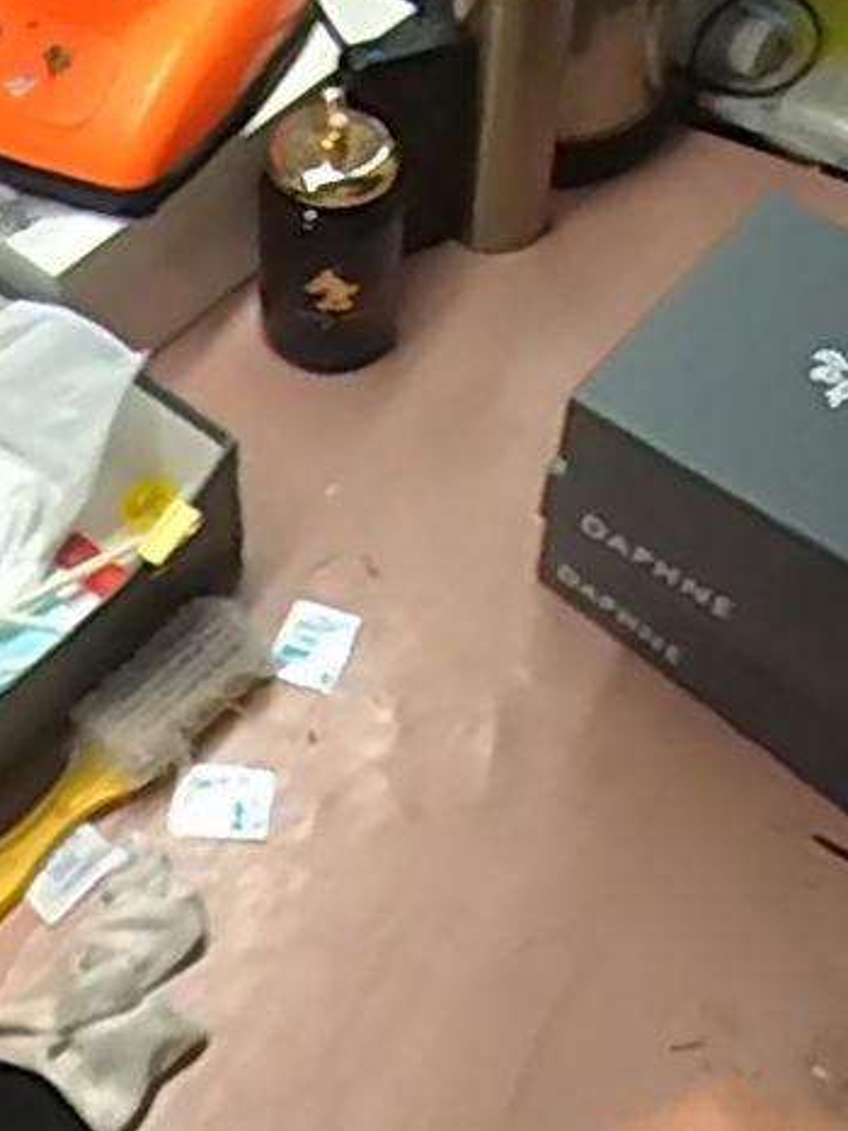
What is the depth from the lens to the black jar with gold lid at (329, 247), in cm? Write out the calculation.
Edges: (329, 84), (329, 373)
Real size across the line of sight ≈ 15.5 cm
Apparent size = 373 − 84 = 289 px
Focal length ≈ 1590 px
Distance from the camera = focal length × real size / apparent size = 1590 × 15.5 / 289 = 85.3 cm
